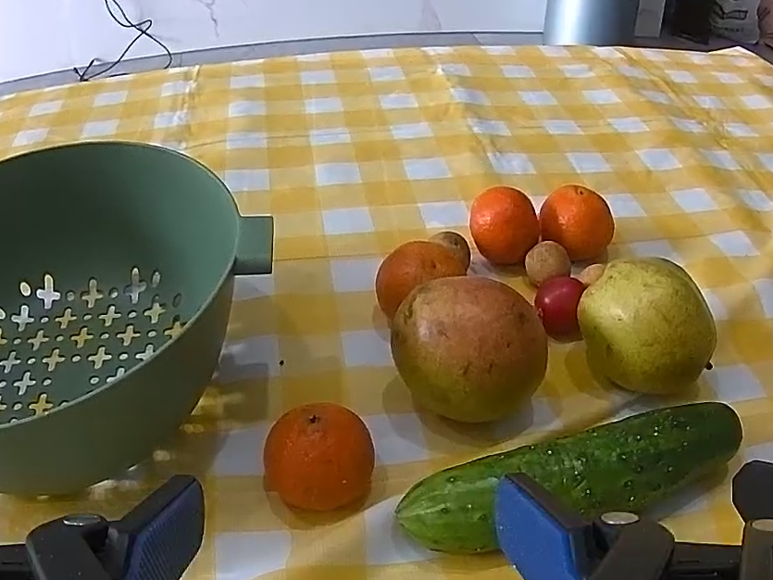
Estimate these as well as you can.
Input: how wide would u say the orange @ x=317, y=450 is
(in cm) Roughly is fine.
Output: 4 cm
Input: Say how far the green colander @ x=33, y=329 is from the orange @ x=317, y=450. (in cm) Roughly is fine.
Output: 20 cm
